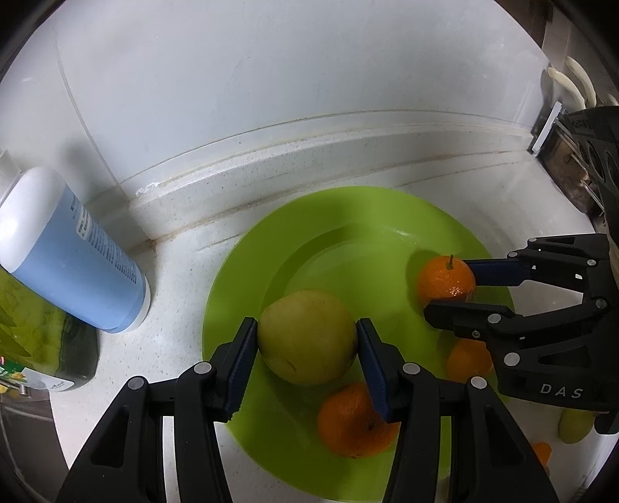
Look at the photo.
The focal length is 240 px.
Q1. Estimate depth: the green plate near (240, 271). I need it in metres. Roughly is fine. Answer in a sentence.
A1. Relative to the camera, the green plate near (240, 271) sits at a depth of 0.15 metres.

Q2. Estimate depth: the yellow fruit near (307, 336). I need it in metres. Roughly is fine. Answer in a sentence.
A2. Relative to the camera, the yellow fruit near (307, 336) sits at a depth of 0.10 metres.

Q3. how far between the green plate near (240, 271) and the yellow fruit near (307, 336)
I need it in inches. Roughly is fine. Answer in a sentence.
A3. The Euclidean distance from the green plate near (240, 271) to the yellow fruit near (307, 336) measures 3 inches.

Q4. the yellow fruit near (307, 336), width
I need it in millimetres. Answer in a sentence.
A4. Side to side, the width of the yellow fruit near (307, 336) is about 46 millimetres.

